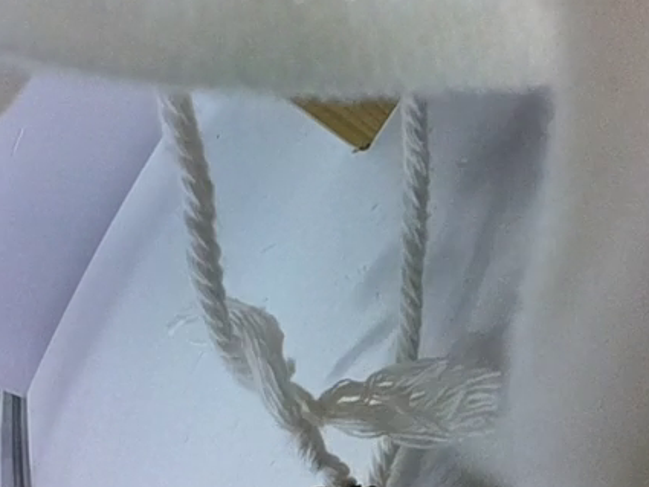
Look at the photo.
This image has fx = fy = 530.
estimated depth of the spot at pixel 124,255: 11.8 inches.
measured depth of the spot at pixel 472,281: 4.6 inches.
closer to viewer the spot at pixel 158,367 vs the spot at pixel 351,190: The spot at pixel 351,190.
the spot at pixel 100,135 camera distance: 13.0 inches.
